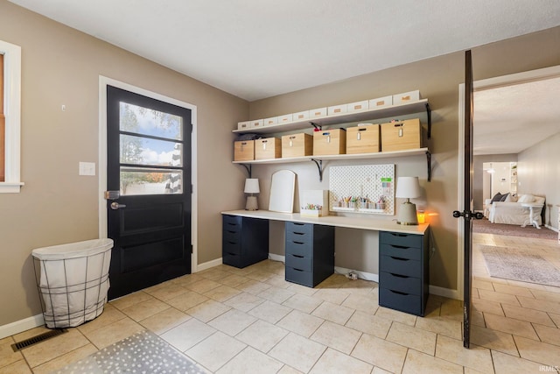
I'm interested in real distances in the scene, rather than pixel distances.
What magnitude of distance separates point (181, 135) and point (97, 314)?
6.75ft

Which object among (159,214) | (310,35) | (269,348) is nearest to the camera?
(269,348)

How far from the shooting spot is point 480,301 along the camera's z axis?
2543 millimetres

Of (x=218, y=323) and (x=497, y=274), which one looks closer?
(x=218, y=323)

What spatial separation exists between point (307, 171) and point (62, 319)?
294cm

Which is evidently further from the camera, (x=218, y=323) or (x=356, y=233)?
(x=356, y=233)

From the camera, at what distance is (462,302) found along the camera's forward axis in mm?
2508

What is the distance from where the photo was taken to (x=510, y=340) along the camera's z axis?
74.5 inches

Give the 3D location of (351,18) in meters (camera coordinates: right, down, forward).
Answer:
(0.59, -1.40, 2.10)

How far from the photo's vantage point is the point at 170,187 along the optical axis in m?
3.08

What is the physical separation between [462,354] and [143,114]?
3.56 meters

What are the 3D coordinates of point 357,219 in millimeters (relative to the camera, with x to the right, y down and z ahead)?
(915, 383, 2984)

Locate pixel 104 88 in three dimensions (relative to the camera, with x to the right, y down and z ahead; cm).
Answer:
(-170, -96, 245)

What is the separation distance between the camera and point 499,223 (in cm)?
755

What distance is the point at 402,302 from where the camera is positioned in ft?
7.65

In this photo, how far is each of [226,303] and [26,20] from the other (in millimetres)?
2927

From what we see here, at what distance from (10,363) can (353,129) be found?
3.35m

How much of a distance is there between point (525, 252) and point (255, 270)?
459cm

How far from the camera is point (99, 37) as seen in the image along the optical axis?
240 cm

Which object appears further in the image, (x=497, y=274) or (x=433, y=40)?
(x=497, y=274)

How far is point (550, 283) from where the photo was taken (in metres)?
2.96

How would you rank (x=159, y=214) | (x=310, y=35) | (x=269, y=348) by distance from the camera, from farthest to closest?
(x=159, y=214), (x=310, y=35), (x=269, y=348)

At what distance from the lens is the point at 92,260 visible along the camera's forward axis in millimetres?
2113
